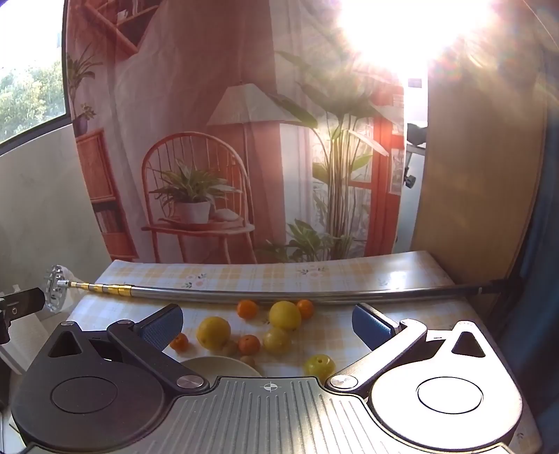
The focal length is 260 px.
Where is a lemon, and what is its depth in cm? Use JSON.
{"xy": [284, 316], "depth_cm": 42.9}
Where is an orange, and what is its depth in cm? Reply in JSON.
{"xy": [249, 344], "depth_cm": 40.7}
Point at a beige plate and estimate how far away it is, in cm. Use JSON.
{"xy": [208, 366], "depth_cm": 38.1}
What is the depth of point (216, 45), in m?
0.597
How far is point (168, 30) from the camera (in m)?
0.573
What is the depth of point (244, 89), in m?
0.667
